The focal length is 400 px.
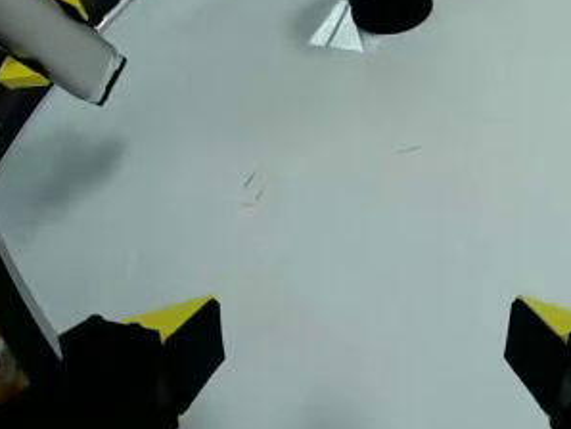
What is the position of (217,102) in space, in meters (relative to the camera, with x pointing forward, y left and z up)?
(0.376, 0.068, 0.106)

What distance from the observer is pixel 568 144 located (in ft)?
0.774

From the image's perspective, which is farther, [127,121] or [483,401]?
[127,121]

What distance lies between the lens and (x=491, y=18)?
0.304 m

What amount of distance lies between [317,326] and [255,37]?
300mm

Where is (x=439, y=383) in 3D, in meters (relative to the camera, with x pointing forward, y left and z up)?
(0.215, -0.087, -0.105)

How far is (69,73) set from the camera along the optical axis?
253mm

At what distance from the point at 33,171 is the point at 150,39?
0.234 metres

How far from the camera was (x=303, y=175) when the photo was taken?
0.309m

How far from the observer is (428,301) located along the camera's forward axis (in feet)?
0.782

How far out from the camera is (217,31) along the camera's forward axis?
16.92 inches

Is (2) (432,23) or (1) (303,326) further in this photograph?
(2) (432,23)

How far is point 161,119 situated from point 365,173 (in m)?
0.224

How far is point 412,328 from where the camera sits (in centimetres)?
23.6

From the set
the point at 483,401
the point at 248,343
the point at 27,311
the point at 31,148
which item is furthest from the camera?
the point at 31,148

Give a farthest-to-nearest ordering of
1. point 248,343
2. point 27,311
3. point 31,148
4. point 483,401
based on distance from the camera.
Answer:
point 31,148 → point 27,311 → point 248,343 → point 483,401

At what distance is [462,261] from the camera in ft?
0.784

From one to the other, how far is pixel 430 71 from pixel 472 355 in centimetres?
22.6

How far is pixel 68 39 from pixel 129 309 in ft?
0.702

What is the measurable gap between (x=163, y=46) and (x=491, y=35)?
37.5 centimetres

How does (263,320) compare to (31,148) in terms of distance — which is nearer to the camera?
(263,320)

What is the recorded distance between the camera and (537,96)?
0.259 m

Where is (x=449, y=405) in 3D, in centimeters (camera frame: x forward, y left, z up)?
(20.8, -9.1, -11.8)
